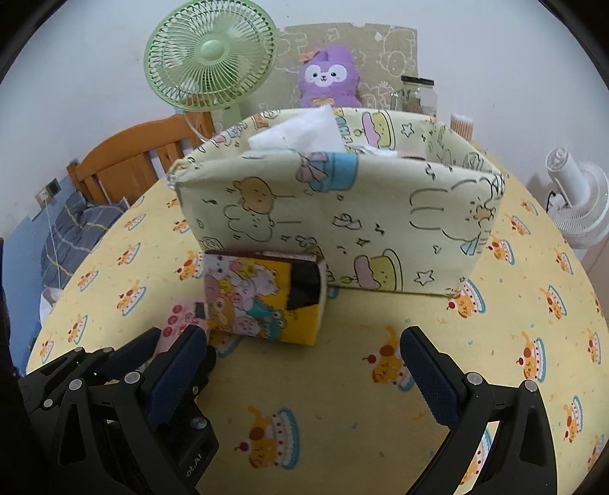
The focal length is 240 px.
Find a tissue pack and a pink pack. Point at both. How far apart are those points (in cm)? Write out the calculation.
Tissue pack: pixel (263, 299), depth ≈ 13.0 cm
Pink pack: pixel (179, 316), depth ≈ 16.6 cm
Offset in the image plane ≈ 8.0 cm
Depth offset = 16.6 - 13.0 = 3.6 cm
Distance = √(offset in the image plane² + depth offset²) = √(8.0² + 3.6²) = 8.8 cm
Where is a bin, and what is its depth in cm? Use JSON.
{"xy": [343, 213], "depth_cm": 11.9}
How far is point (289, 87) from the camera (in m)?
0.473
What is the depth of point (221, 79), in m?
0.263
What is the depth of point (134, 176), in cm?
69.9
